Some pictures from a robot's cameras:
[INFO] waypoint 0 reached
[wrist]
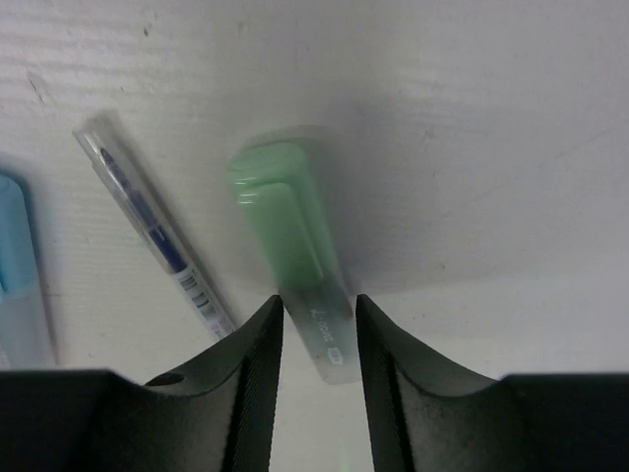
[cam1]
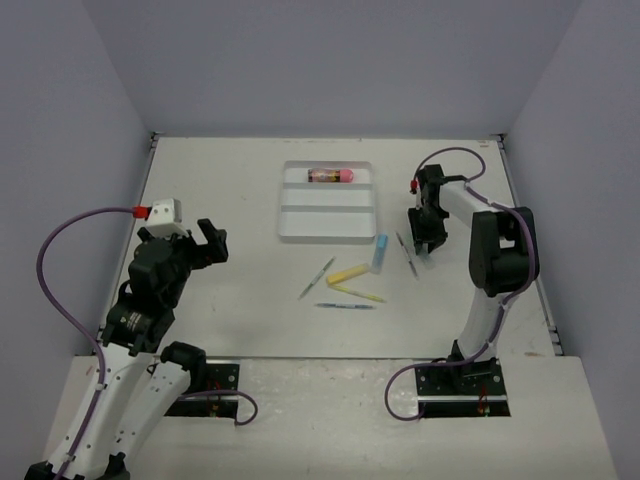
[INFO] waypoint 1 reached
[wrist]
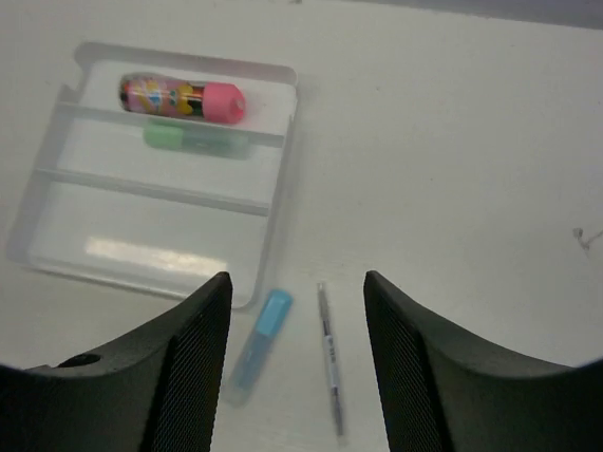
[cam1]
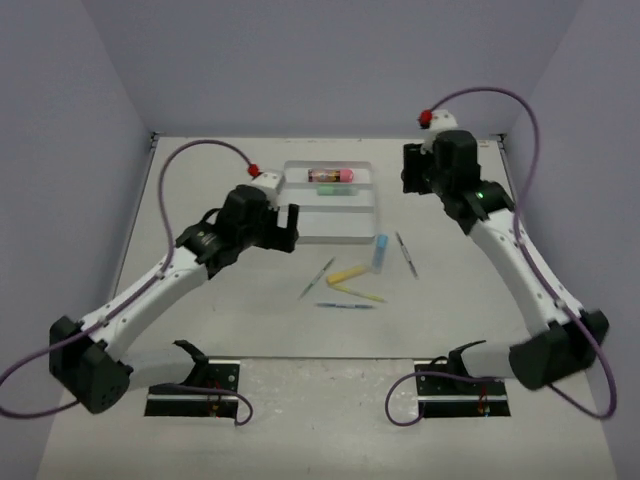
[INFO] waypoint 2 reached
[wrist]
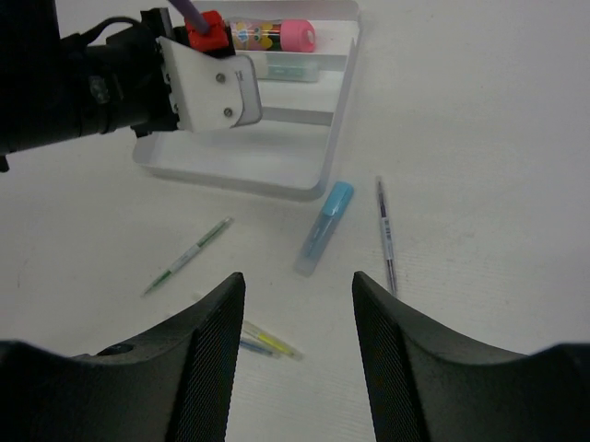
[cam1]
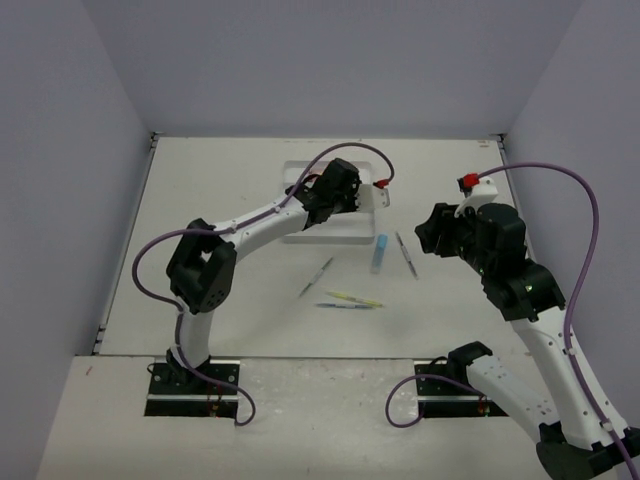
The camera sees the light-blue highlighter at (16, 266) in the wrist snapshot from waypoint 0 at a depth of 130 mm.
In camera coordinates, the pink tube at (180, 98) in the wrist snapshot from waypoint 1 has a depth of 442 mm.
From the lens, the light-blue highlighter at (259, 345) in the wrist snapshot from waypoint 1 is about 412 mm away.
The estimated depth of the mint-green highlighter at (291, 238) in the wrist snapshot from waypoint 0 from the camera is 115 mm.
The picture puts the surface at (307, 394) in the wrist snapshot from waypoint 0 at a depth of 213 mm.
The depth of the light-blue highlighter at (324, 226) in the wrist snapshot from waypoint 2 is 426 mm.
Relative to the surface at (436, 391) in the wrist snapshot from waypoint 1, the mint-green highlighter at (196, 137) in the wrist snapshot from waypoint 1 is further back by 381 mm.
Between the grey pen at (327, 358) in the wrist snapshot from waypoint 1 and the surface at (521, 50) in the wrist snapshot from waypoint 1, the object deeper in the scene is the surface at (521, 50) in the wrist snapshot from waypoint 1.
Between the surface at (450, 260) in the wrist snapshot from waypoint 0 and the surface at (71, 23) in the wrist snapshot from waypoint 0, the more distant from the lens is the surface at (450, 260) in the wrist snapshot from waypoint 0.
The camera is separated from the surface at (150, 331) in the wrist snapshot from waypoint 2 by 86 mm.
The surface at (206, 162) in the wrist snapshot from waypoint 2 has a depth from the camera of 491 mm.
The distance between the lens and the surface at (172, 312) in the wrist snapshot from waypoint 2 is 451 mm.
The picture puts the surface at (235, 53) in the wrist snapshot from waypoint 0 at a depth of 96 mm.
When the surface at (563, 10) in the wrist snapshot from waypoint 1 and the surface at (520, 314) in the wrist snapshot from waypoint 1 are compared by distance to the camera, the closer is the surface at (520, 314) in the wrist snapshot from waypoint 1.
